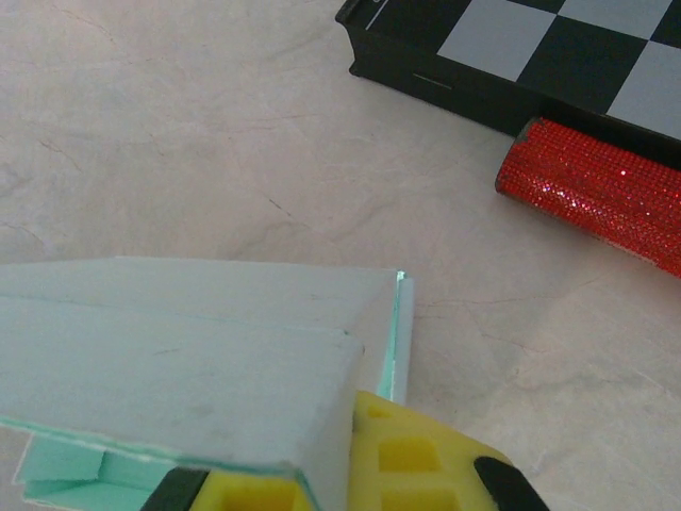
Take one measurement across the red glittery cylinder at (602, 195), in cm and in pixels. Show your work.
Actual size ≈ 3.5 cm
Edge pixels: (586, 230), (624, 151)
Apparent size = √((624 − 586)² + (230 − 151)²) = 88 px
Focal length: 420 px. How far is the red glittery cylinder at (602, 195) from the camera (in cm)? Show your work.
Depth = focal length × actual size ÷ apparent size = 420 × 3.5 ÷ 88 = 16.7 cm
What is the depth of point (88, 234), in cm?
26.7
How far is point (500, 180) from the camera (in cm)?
19.1
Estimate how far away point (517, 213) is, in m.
0.210
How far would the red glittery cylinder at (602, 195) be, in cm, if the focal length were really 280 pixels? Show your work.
Depth = focal length × actual size ÷ apparent size = 280 × 3.5 ÷ 88 = 11.1 cm
